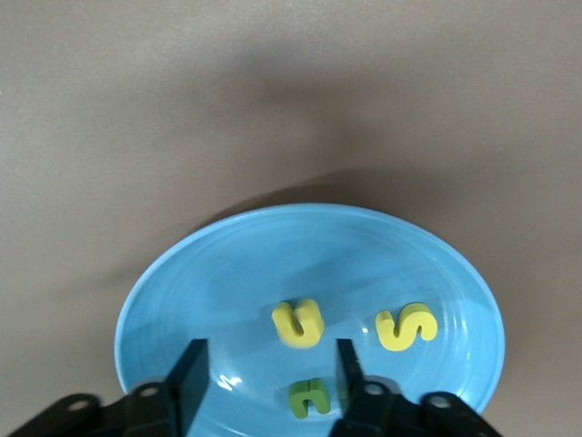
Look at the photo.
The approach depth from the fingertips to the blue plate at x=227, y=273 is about 1.0 centimeters.
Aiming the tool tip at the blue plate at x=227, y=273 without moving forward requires 2.2 centimeters to the left and 3.7 centimeters up.
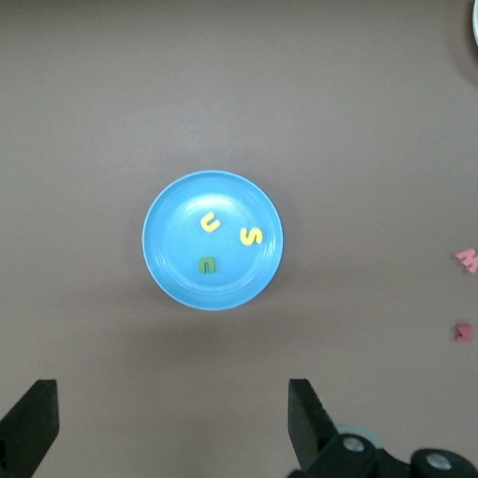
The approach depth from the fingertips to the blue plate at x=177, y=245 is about 40.5 centimeters.
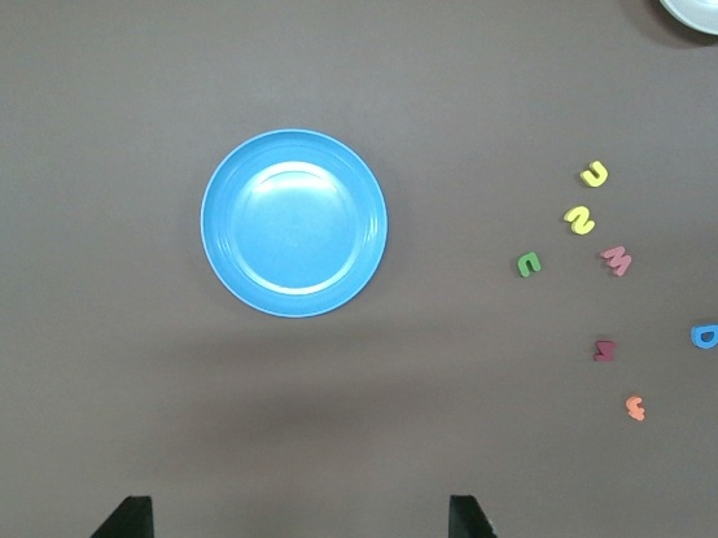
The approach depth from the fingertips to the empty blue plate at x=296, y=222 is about 39.7 centimeters.
